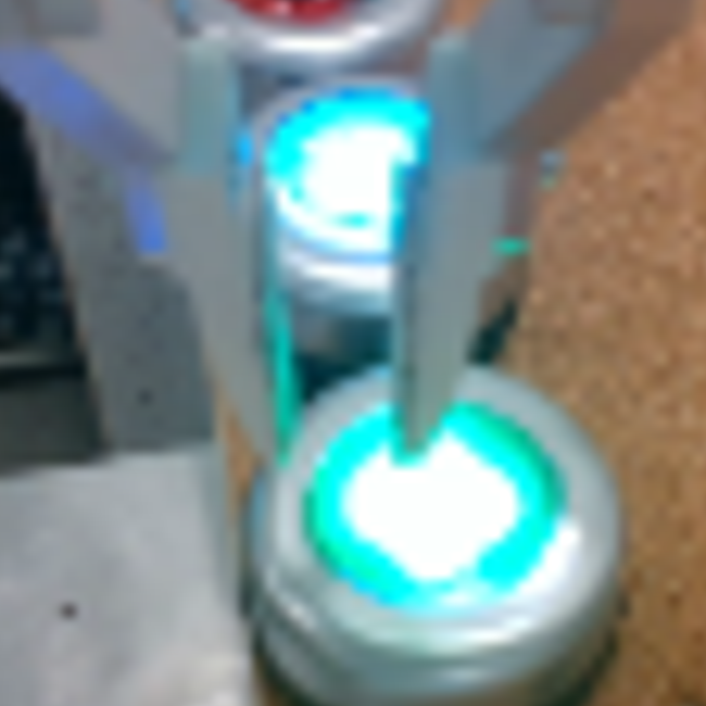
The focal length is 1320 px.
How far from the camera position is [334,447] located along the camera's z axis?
0.238m

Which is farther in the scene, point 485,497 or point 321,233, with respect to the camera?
point 321,233

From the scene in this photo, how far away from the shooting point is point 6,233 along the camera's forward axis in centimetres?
177.8

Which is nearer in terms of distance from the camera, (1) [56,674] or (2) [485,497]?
(2) [485,497]

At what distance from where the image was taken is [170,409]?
1618 mm

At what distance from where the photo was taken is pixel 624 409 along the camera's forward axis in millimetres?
285

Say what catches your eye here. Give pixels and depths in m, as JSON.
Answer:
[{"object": "green led light", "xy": [434, 497], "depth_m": 0.229}]

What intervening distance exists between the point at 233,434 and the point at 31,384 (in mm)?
1505

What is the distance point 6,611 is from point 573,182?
20.81 inches

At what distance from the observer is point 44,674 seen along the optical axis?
2.397ft

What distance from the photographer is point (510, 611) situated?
8.62 inches

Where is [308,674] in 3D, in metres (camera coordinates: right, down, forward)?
(-0.008, 0.055, 0.226)

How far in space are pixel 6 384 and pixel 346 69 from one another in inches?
57.58

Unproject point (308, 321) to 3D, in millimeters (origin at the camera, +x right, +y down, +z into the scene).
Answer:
(-9, -6, 268)

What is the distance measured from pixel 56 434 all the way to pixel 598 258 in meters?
1.446

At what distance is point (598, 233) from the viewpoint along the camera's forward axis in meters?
0.318

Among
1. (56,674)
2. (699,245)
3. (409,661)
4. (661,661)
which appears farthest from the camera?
(56,674)

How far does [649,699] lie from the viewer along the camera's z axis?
244 mm
